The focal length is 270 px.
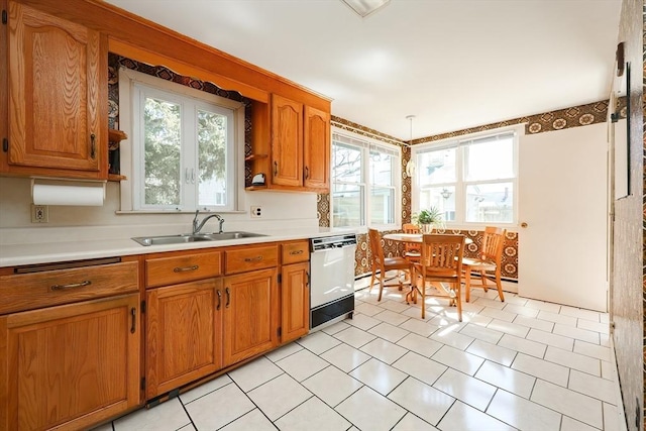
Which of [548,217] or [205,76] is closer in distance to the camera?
[205,76]

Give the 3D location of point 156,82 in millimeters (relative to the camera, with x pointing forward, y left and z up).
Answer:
(2168, 1354, 1087)

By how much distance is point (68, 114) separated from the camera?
1553mm

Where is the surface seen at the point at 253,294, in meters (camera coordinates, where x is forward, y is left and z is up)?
(2.00, 0.52, -0.59)

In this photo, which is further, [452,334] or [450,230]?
[450,230]

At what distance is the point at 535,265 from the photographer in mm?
3404

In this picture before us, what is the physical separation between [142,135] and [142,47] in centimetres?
63

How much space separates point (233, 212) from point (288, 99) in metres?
1.25

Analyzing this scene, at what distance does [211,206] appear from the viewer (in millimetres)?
2525

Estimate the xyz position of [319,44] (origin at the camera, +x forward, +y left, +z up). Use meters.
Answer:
(2.13, 0.03, 1.36)

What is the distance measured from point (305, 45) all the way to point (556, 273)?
3.82 m

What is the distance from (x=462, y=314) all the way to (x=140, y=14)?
3.89 m

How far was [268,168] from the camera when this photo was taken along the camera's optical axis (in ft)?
8.33

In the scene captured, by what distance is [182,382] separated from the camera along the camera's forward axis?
5.47 ft

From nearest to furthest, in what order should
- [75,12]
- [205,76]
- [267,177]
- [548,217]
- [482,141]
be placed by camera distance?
[75,12] < [205,76] < [267,177] < [548,217] < [482,141]

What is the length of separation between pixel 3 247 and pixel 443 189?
5.08m

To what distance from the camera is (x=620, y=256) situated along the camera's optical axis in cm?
176

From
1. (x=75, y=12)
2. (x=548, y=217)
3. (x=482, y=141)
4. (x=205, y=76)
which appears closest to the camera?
(x=75, y=12)

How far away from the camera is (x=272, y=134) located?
2.54 metres

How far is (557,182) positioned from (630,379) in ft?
8.85

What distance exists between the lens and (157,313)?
158 cm

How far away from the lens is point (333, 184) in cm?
386

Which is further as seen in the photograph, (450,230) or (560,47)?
(450,230)
